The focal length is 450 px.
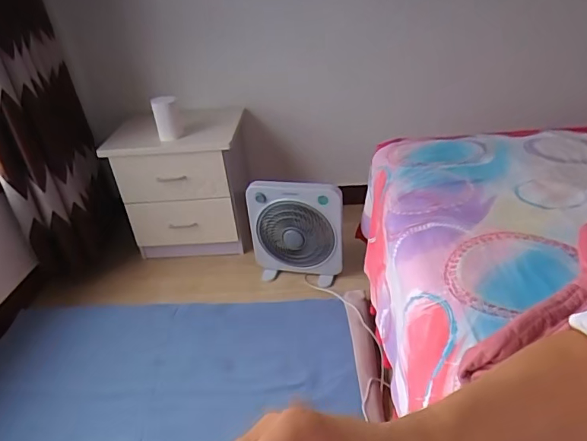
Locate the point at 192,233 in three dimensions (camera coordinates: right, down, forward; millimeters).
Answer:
(-416, 55, 1873)

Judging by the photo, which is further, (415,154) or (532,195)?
(415,154)

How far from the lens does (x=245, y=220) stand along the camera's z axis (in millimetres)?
1889

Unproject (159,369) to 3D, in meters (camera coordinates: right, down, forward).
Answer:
(-0.383, 0.425, 1.295)

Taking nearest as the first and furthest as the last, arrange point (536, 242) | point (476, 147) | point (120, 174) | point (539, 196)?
1. point (536, 242)
2. point (539, 196)
3. point (476, 147)
4. point (120, 174)

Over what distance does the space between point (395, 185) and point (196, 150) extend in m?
0.80

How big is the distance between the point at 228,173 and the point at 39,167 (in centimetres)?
68.5

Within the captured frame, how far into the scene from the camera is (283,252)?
1.68 meters

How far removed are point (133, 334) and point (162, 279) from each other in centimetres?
52.2

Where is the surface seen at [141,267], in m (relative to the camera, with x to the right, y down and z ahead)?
(-0.649, 0.200, 1.940)

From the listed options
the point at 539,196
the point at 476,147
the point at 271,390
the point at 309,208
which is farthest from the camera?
the point at 309,208

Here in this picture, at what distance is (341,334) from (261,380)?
0.929 feet

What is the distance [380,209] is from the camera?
121.3 centimetres

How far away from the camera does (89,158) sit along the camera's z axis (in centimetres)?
195.3

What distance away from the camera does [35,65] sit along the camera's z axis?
1.70 m

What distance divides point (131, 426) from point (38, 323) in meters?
0.58

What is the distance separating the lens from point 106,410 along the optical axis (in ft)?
3.99

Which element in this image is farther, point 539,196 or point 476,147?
point 476,147

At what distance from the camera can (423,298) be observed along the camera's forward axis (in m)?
0.86

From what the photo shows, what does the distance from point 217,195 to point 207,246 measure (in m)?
0.24

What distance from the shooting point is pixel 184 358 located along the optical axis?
1321 mm

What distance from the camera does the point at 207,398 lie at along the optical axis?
120.8cm

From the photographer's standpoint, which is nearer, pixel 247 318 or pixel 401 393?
pixel 401 393
